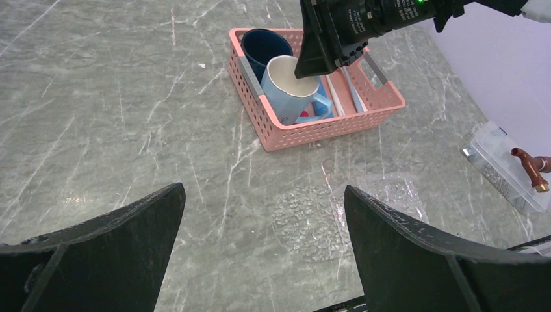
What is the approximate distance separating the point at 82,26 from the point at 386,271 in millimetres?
581

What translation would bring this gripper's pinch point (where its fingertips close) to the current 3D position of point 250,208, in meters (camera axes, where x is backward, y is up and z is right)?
(-0.262, -0.056, -0.029)

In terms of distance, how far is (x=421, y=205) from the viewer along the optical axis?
53.2 cm

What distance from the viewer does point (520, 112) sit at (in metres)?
0.731

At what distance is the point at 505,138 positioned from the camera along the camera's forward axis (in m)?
0.679

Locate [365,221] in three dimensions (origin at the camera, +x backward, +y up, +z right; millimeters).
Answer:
(-114, -26, 37)

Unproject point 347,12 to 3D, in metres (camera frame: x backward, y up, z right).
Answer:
(-0.330, 0.172, 0.087)

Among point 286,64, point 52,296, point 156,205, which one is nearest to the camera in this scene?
point 52,296

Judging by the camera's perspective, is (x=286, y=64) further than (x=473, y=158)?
No

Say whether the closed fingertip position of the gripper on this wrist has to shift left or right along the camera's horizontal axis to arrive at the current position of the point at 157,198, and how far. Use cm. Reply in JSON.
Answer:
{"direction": "left", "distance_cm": 4.3}

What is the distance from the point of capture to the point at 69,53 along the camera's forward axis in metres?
0.434

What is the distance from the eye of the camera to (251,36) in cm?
47.5

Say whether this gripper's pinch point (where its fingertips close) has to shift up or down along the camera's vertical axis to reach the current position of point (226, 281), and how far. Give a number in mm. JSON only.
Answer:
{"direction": "down", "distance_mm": 138}

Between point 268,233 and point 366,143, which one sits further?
point 366,143

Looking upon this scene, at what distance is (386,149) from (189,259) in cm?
43.2

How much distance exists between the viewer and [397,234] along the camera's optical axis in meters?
0.084

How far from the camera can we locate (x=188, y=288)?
0.334 metres

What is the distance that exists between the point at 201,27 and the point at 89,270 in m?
0.583

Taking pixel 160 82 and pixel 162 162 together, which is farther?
pixel 160 82

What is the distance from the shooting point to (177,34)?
0.534 m

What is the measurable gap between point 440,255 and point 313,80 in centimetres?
39.4

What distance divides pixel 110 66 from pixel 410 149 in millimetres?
594

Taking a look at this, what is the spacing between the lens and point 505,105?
0.761m

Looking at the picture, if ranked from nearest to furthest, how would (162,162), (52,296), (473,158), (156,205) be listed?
(52,296), (156,205), (162,162), (473,158)

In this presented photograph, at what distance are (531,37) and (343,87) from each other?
52.9 cm

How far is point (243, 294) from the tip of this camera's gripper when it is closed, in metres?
0.257

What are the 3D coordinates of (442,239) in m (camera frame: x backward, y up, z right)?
(-0.079, -0.023, 0.048)
